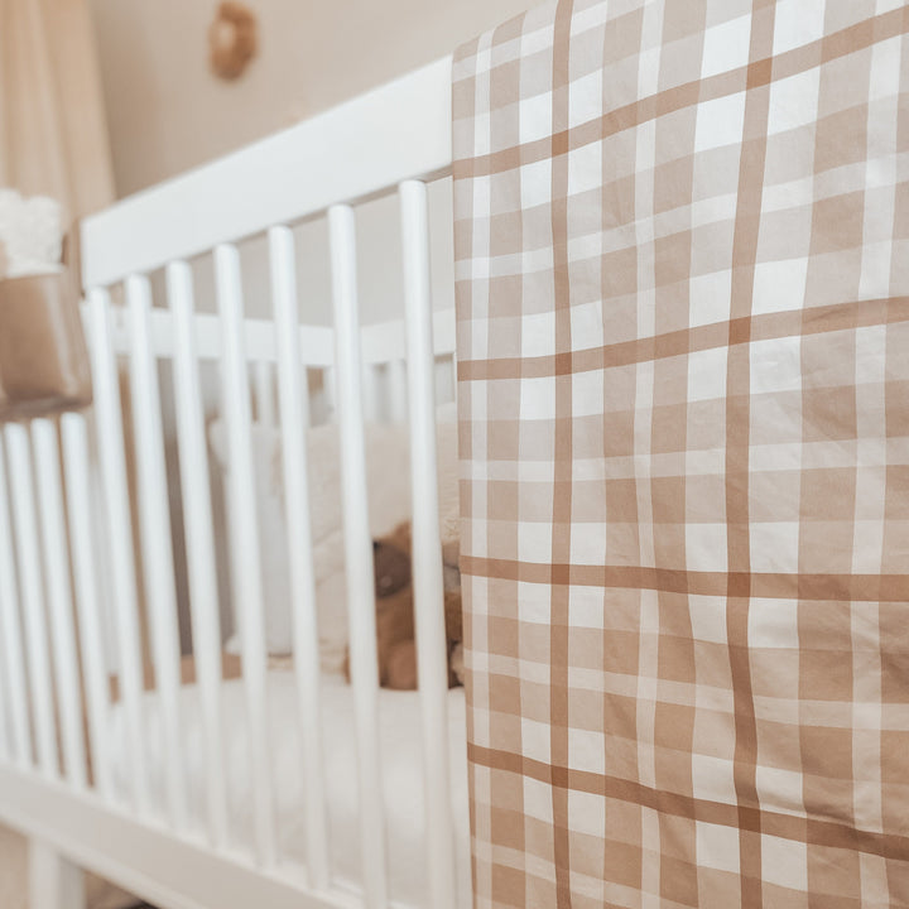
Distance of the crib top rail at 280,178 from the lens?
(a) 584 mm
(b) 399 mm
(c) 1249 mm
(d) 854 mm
c
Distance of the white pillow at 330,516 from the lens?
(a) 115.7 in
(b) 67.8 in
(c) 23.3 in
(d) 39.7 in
b
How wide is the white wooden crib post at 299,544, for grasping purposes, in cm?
1.9 cm
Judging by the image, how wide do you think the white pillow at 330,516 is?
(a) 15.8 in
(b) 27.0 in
a
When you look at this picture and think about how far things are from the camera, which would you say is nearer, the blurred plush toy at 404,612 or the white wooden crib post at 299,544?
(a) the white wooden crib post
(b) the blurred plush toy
a
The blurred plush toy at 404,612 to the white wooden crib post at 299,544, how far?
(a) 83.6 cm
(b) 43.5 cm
b
